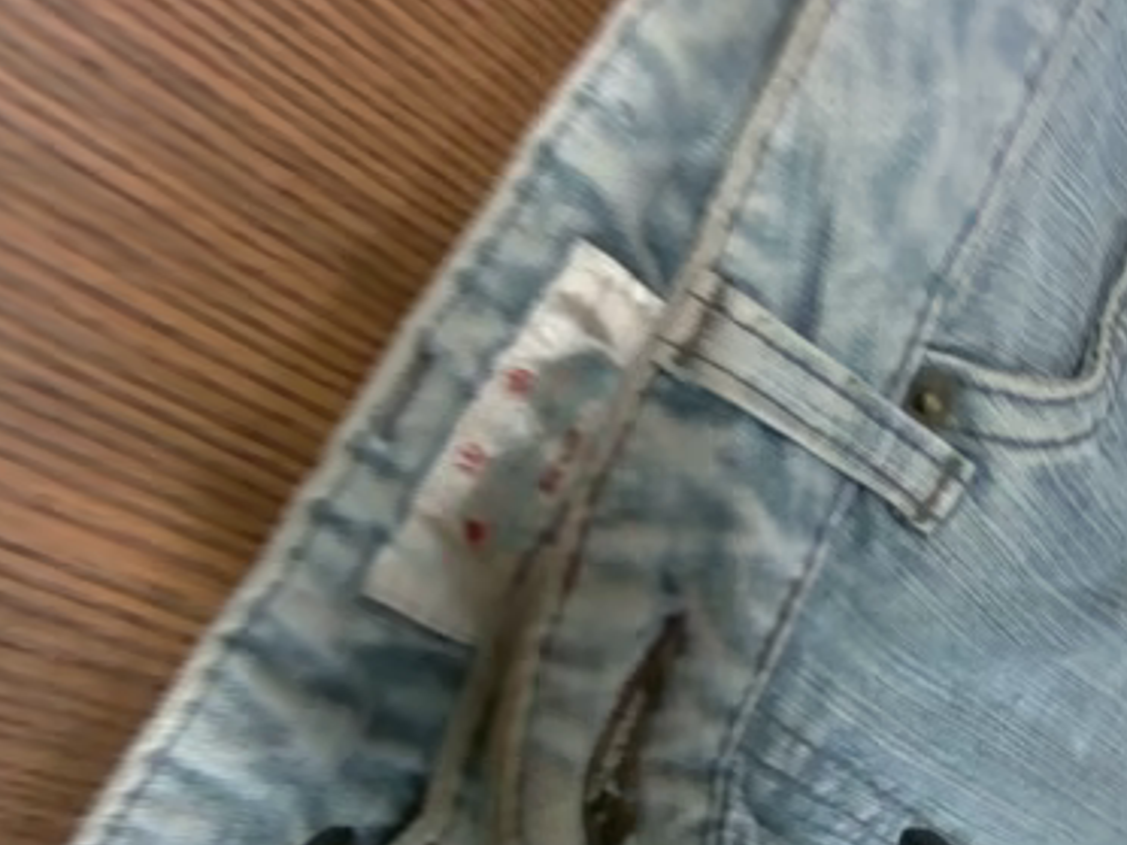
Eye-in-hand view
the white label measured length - 5.3 cm
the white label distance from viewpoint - 13.0 cm
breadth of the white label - 1.6 cm
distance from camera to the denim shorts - 16.0 cm
